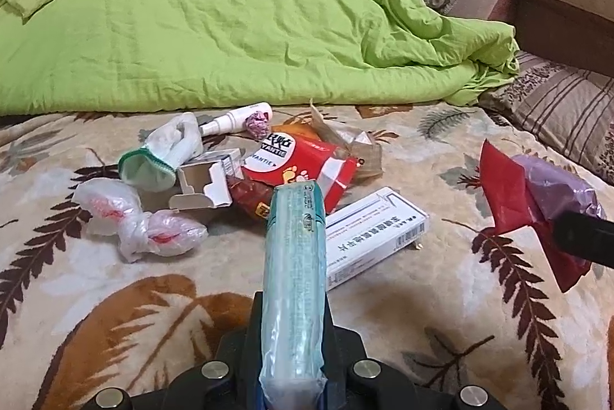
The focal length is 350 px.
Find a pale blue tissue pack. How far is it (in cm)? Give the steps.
Pixel: (296, 288)
Edges: (262, 304), (325, 305)
Apparent size = sqrt((325 - 262)^2 + (305 - 304)^2) = 63 px
Actual size ≈ 1.7 cm
Distance = focal length * actual size / apparent size = 350 * 1.7 / 63 = 9.4 cm
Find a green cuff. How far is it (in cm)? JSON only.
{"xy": [163, 158], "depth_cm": 24.2}
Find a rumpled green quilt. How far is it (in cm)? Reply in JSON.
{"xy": [208, 7], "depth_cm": 50.8}
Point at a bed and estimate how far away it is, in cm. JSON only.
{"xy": [12, 344], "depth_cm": 14.8}
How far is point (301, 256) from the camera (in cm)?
9.9
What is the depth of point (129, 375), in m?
0.156
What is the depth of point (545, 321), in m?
0.200
